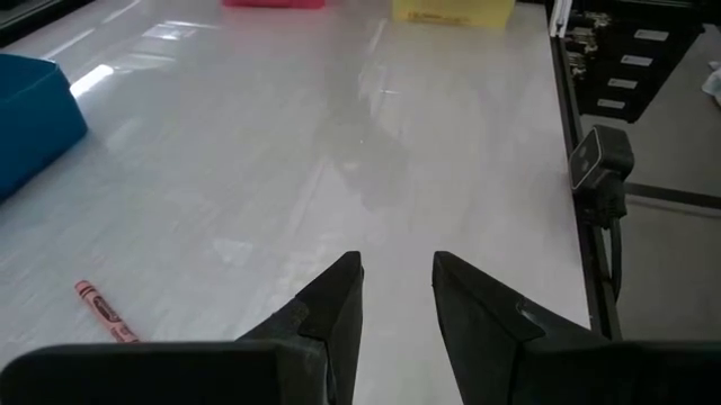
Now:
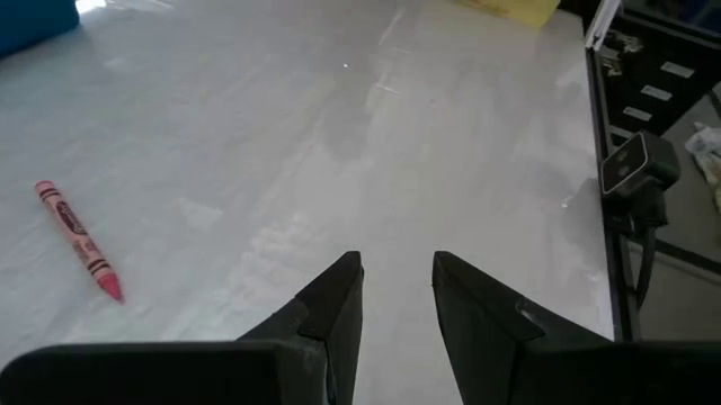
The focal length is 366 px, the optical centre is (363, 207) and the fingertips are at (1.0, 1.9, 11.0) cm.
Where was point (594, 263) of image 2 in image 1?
[571, 254]
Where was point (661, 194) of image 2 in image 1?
[621, 183]
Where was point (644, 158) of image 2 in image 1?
[599, 153]
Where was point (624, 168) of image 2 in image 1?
[585, 163]
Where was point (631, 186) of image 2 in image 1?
[593, 179]
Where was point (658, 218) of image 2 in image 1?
[619, 210]
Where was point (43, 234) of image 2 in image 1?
[88, 327]
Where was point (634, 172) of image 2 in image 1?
[592, 168]
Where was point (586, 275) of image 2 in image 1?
[566, 265]
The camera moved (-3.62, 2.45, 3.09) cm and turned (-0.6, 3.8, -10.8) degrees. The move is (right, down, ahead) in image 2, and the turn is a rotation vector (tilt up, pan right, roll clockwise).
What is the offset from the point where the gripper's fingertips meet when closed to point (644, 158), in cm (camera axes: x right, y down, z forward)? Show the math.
In image 1: (599, 153)
Lens distortion: small
Corrected for the turn = (599, 153) rotated by (0.6, -3.8, 10.8) degrees = (572, 193)
Disparity in x = 572 - 644 = -72 px
Pixels from centre = 572 - 363 = 209 px
Depth = (focal length · move right - pixels from centre · move ahead) / disparity = (366 · (-3.62) - 209 · 3.09) / (-72) = (-1324.92 - 645.81) / (-72) = -1970.73 / (-72) = 27.4 cm
Right of the camera ≈ 21.4 cm
Down from the camera ≈ -3.8 cm
From the fingertips = (right, down, depth) - fingertips = (21.4, -3.8, 27.4) - (1.0, 1.9, 11.0) = (20.4, -5.7, 16.4) cm
Would closing now pinch that exact spot? no
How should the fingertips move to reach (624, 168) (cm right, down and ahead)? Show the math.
In image 1: (585, 163)
Lens distortion: small
Corrected for the turn = (585, 163) rotated by (0.6, -3.8, 10.8) degrees = (558, 199)
Disparity in x = 558 - 624 = -66 px
Pixels from centre = 558 - 363 = 195 px
Depth = (focal length · move right - pixels from centre · move ahead) / disparity = (366 · (-3.62) - 195 · 3.09) / (-66) = (-1324.92 - 602.55) / (-66) = -1927.47 / (-66) = 29.2 cm
Right of the camera ≈ 21.1 cm
Down from the camera ≈ -3.2 cm
From the fingertips = (right, down, depth) - fingertips = (21.1, -3.2, 29.2) - (1.0, 1.9, 11.0) = (20.1, -5.1, 18.2) cm
Would closing now pinch that exact spot? no
